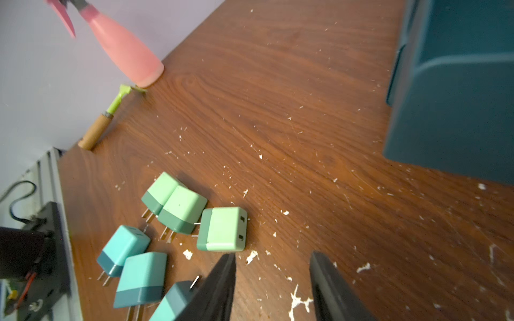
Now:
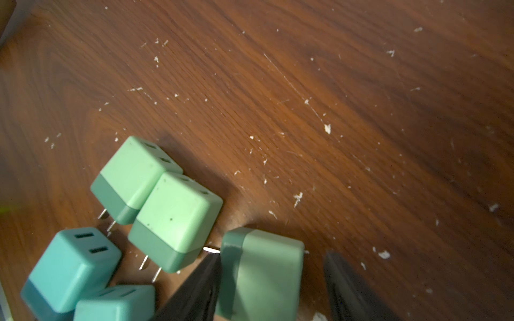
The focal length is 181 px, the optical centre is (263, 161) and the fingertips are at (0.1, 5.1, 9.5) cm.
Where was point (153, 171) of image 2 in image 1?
[173, 185]
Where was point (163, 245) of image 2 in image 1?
[174, 218]
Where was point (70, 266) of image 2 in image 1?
[125, 239]
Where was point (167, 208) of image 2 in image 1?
[178, 200]
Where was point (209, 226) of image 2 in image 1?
[200, 211]
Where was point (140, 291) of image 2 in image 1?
[160, 252]
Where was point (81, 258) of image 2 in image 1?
[131, 234]
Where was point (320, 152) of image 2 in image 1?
[257, 168]
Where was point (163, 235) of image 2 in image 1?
[174, 213]
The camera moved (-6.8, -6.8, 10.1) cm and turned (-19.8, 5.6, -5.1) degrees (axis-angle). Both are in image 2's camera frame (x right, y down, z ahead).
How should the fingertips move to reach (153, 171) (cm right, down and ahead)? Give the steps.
Same point in image 1: (173, 185)
Lens distortion: small
Corrected for the turn = (173, 185) rotated by (19.8, -5.6, 5.1) degrees = (148, 112)
Parallax in y = 112 - 171 = -59 px
Pixels from centre = 112 - 161 = -49 px
Depth = (focal length * move down - pixels from centre * move ahead) / parallax = (181 * (-6.8) - (-49) * 10.1) / (-59) = (-1230.8 - (-494.9)) / (-59) = -735.9 / (-59) = 12.5 cm
Right of the camera = (x - centre x) * depth / focal length = (153 - 263) * 12.5 / 181 = -7.6 cm
Down from the camera = (y - centre y) * depth / focal length = (171 - 161) * 12.5 / 181 = 0.7 cm
Offset = (right, down, depth) - fingertips = (-7.6, 0.7, 12.5) - (0.1, 5.1, 9.5) = (-7.7, -4.4, 3.0) cm
Between the fingers? no
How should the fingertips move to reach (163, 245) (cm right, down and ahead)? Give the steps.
Same point in image 1: (174, 218)
Lens distortion: small
Corrected for the turn = (174, 218) rotated by (19.8, -5.6, 5.1) degrees = (153, 146)
Parallax in y = 146 - 245 = -99 px
Pixels from centre = 146 - 161 = -15 px
Depth = (focal length * move down - pixels from centre * move ahead) / parallax = (181 * (-6.8) - (-15) * 10.1) / (-99) = (-1230.8 - (-151.5)) / (-99) = -1079.3 / (-99) = 10.9 cm
Right of the camera: about -6.1 cm
Down from the camera: about 4.8 cm
Offset = (right, down, depth) - fingertips = (-6.1, 4.8, 10.9) - (0.1, 5.1, 9.5) = (-6.2, -0.3, 1.4) cm
Between the fingers? no
